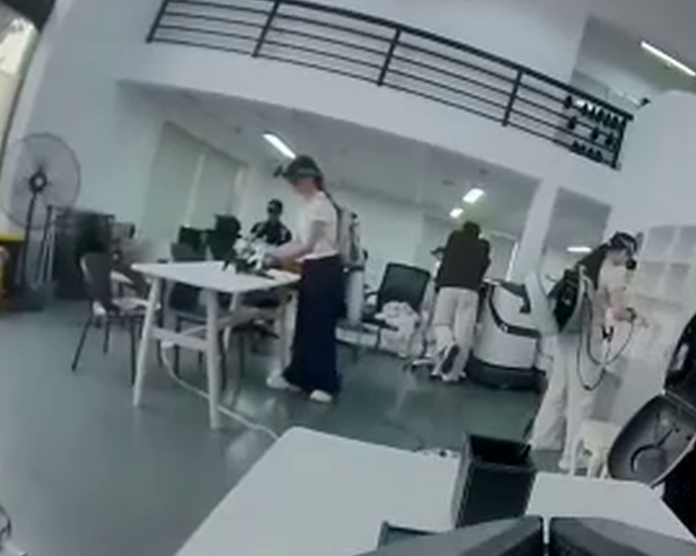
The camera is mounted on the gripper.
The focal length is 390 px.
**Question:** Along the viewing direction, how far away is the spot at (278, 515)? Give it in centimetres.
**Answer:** 48.5

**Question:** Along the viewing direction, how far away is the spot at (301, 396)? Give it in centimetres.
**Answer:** 287.8

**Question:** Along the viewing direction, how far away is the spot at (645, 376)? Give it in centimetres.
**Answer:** 206.5

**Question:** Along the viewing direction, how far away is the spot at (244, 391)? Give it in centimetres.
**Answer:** 280.7

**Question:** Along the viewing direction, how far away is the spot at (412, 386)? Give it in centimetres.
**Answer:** 344.1

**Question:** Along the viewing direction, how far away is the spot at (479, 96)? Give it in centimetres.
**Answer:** 439.0

